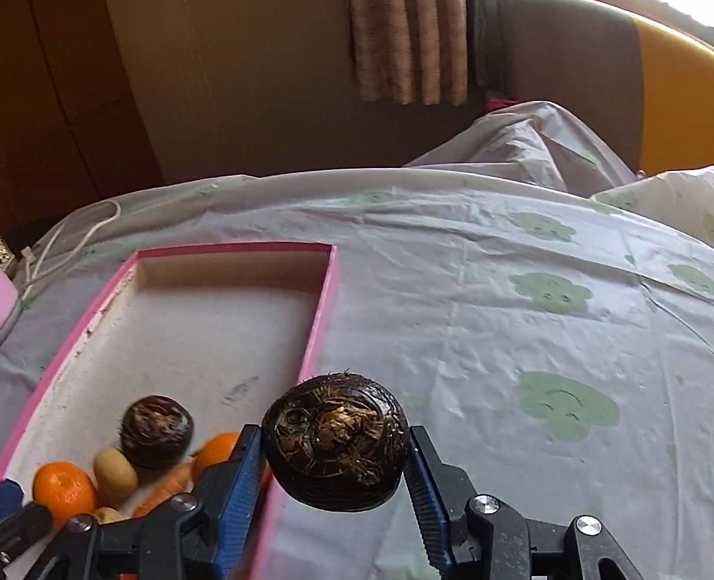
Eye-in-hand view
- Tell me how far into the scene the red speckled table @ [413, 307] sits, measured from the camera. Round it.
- red speckled table not visible
